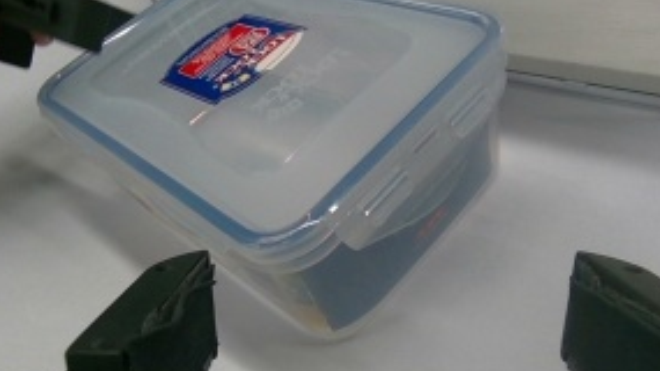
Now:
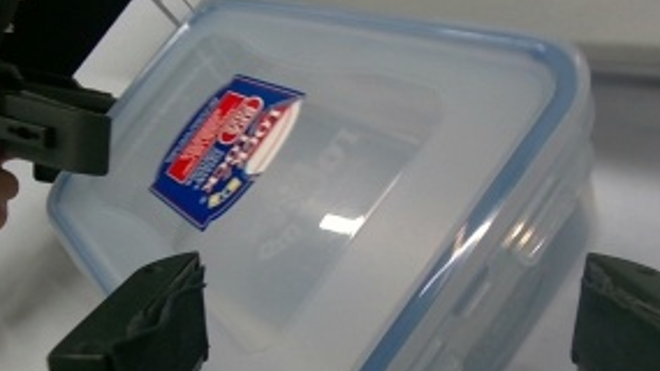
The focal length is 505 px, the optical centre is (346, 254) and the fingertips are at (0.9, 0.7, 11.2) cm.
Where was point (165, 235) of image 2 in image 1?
[175, 112]
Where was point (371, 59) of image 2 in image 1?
[359, 12]
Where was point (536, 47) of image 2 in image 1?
[473, 14]
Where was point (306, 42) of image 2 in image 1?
out of view
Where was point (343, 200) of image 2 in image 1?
[335, 87]
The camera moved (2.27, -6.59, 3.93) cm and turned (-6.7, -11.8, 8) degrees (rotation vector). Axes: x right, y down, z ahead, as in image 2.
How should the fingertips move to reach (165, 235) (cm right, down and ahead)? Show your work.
Same point in image 1: (175, 112)
Lens distortion: small
Without the rotation = (175, 112) rotated by (6.7, 11.8, -8) degrees = (259, 73)
Disparity in y = 73 - 235 = -162 px
Pixels from centre = 73 - 254 = -181 px
Depth = (focal length · move down - pixels from centre · move ahead) / disparity = (505 · (-6.59) - (-181) · 3.93) / (-162) = (-3327.95 - (-711.33)) / (-162) = -2616.62 / (-162) = 16.2 cm
Right of the camera = (x - centre x) · depth / focal length = (165 - 346) · 16.2 / 505 = -5.8 cm
Down from the camera = (y - centre y) · depth / focal length = (235 - 254) · 16.2 / 505 = -0.6 cm
From the fingertips = (right, down, depth) - fingertips = (-5.8, -0.6, 16.2) - (0.9, 0.7, 11.2) = (-6.7, -1.3, 5.0) cm
If I closed now, would that point be between the fingertips? no
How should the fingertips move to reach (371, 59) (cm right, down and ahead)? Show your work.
Same point in image 1: (359, 12)
Lens distortion: small
Without the rotation = (359, 12) rotated by (6.7, 11.8, -8) degrees = (428, -78)
Disparity in y = -78 - 59 = -137 px
Pixels from centre = -78 - 254 = -332 px
Depth = (focal length · move down - pixels from centre · move ahead) / disparity = (505 · (-6.59) - (-332) · 3.93) / (-137) = (-3327.95 - (-1304.76)) / (-137) = -2023.19 / (-137) = 14.8 cm
Right of the camera = (x - centre x) · depth / focal length = (371 - 346) · 14.8 / 505 = 0.7 cm
Down from the camera = (y - centre y) · depth / focal length = (59 - 254) · 14.8 / 505 = -5.7 cm
From the fingertips = (right, down, depth) - fingertips = (0.7, -5.7, 14.8) - (0.9, 0.7, 11.2) = (-0.2, -6.4, 3.6) cm
If I closed now, would that point be between the fingertips? no
